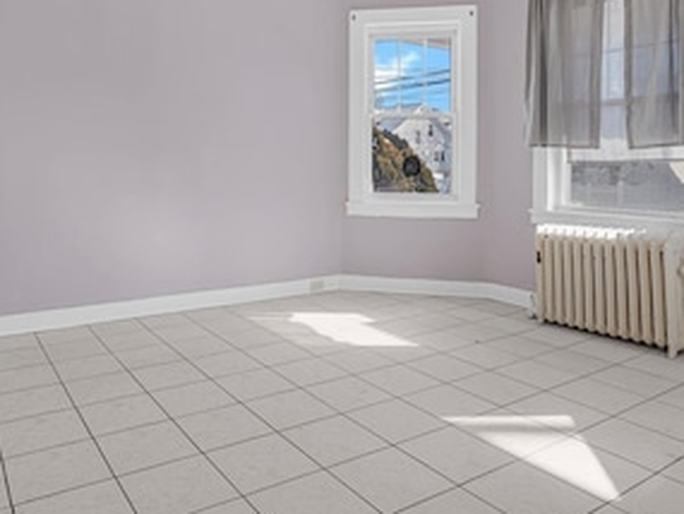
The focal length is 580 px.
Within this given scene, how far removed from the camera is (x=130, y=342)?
360 centimetres

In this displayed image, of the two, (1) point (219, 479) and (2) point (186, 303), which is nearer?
(1) point (219, 479)

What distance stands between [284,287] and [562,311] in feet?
6.69

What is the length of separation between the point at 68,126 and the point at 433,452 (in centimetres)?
293

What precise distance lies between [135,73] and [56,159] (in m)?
0.81

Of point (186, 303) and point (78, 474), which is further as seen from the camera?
point (186, 303)

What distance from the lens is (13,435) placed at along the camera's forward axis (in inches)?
94.2

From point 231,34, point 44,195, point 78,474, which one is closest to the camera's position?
point 78,474

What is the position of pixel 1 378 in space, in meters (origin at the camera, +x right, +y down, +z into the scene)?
(-1.76, 0.59, 2.95)

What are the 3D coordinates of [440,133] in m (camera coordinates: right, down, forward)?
(0.79, -1.08, 4.89)

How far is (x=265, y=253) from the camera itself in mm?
4703

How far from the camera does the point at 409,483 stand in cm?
223

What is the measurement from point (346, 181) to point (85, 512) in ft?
11.4

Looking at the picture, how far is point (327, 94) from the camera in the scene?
4782 millimetres

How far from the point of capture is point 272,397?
289cm

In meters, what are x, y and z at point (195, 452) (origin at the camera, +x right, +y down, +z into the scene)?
(-0.58, 0.72, 2.35)

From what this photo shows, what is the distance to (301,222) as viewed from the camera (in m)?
4.85

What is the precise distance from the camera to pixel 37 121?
3496mm

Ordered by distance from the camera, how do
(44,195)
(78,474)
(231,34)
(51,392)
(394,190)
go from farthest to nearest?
(394,190)
(231,34)
(44,195)
(51,392)
(78,474)

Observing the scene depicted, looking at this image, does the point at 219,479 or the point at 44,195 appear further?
the point at 44,195

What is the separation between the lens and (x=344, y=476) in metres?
2.24

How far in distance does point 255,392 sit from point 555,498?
53.3 inches

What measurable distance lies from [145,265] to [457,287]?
98.4 inches
